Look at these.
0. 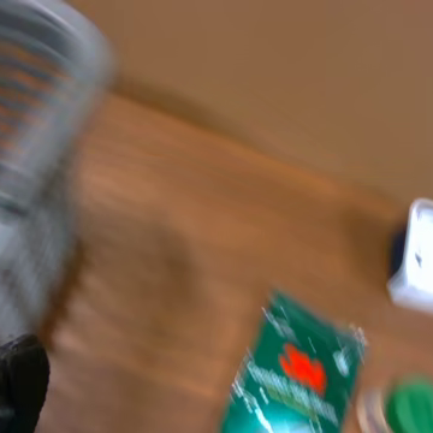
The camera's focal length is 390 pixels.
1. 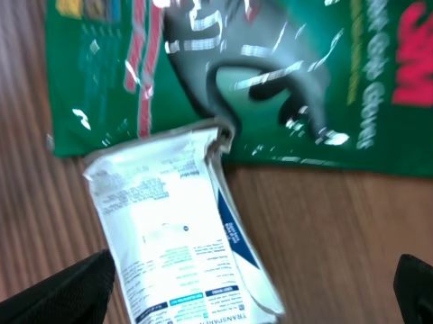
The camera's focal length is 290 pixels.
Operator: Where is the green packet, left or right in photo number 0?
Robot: Right
